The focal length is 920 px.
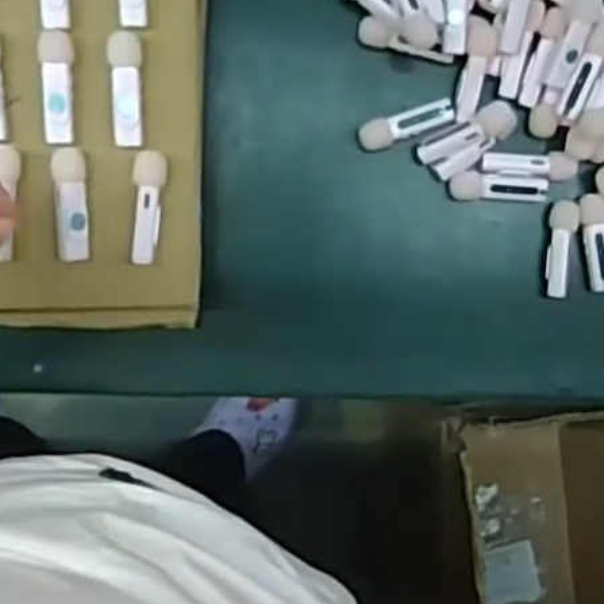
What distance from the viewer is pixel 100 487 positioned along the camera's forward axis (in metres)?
0.416

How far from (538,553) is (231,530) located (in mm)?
686

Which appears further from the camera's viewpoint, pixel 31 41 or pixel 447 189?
pixel 447 189

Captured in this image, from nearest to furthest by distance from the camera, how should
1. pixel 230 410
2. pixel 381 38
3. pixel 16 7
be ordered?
pixel 16 7, pixel 381 38, pixel 230 410

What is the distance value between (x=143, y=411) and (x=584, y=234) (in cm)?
80.7

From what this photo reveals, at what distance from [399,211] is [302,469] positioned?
0.759m

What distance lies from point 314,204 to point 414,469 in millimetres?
699

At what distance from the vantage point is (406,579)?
1.249 m

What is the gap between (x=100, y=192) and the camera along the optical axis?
54.1 centimetres

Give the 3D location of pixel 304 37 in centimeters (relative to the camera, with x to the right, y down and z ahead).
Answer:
(0.2, -17.7, 60.2)

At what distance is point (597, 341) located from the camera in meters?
0.631

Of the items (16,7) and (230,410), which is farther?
(230,410)

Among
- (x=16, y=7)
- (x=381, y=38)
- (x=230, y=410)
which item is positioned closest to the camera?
(x=16, y=7)

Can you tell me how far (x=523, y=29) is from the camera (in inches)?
22.87

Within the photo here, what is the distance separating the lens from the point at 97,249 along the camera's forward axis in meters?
0.546

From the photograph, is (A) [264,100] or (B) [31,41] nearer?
(B) [31,41]

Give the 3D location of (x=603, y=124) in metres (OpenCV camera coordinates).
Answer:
(0.195, -0.115, 0.579)

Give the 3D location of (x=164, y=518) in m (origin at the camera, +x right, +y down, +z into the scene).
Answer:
(-0.058, 0.091, 0.398)

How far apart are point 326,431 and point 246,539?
0.886 metres

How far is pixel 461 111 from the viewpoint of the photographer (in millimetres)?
598

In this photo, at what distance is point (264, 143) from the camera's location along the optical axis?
0.615 m

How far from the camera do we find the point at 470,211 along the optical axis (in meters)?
0.609

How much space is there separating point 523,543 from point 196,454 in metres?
0.471
